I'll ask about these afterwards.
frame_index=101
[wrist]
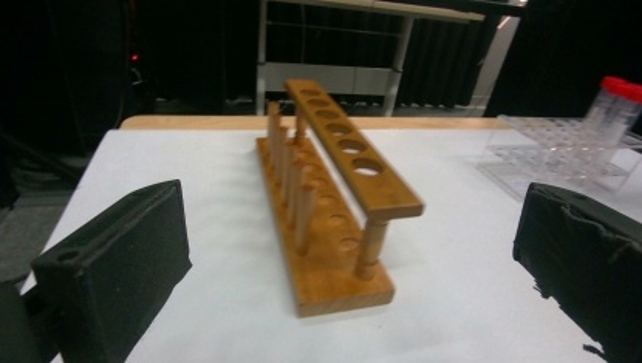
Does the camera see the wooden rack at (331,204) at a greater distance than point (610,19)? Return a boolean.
False
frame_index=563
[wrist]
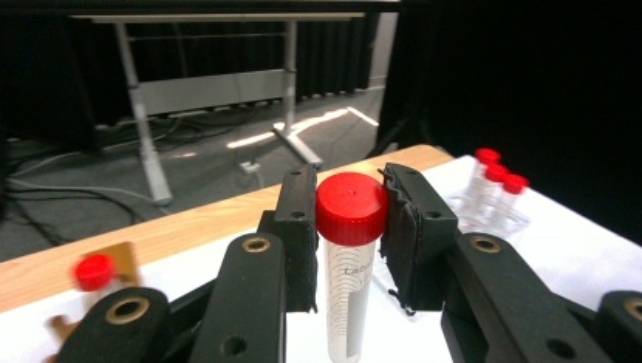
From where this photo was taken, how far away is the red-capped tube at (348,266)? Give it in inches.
3.8 inches.
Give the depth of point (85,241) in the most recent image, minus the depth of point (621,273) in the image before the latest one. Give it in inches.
13.5 inches.
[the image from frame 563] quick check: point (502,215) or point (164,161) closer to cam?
Point (502,215).
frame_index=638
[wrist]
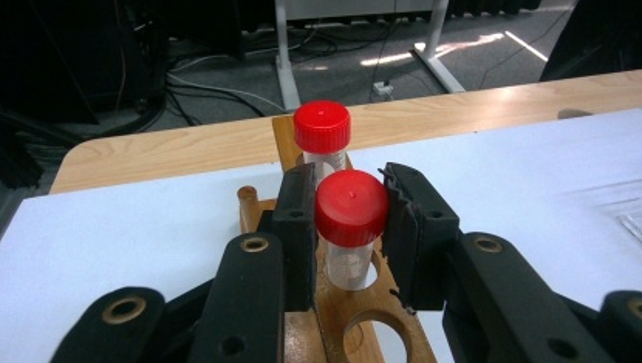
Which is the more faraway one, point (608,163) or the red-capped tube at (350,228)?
Point (608,163).
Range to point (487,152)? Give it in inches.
12.2 inches.
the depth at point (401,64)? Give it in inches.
66.9 inches.
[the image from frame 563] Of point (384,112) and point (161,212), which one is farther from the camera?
Point (384,112).
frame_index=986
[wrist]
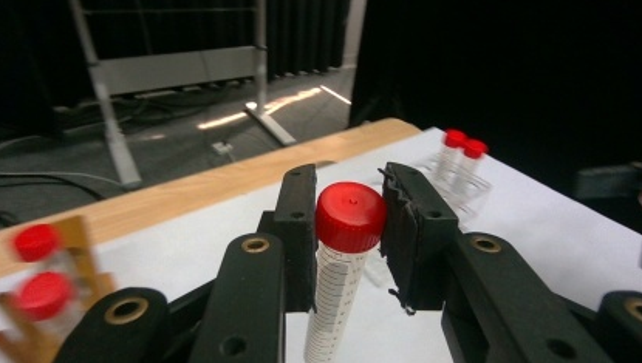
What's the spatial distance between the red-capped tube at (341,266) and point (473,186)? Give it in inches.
12.6 inches.
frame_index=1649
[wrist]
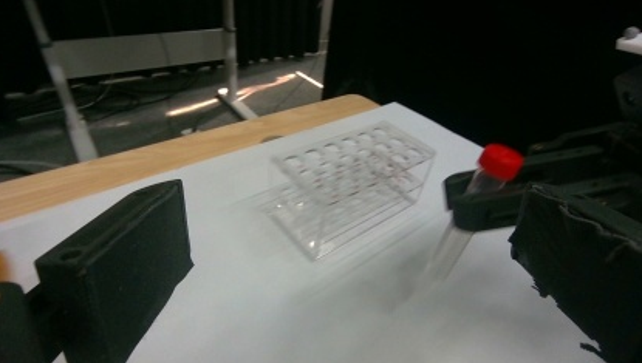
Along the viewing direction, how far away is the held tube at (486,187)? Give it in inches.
7.6 inches.
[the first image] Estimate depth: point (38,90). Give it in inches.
43.6 inches.
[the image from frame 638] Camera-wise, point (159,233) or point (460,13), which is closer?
Point (159,233).
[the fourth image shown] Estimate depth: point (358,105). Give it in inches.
65.0 inches.
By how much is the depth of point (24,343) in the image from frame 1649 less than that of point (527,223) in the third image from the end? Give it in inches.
8.1 inches.
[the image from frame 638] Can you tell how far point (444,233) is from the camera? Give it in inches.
2.9 inches.
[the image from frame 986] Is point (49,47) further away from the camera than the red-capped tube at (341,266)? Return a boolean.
True
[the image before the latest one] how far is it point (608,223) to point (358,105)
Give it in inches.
50.7 inches.
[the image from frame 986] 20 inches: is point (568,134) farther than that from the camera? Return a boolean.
True
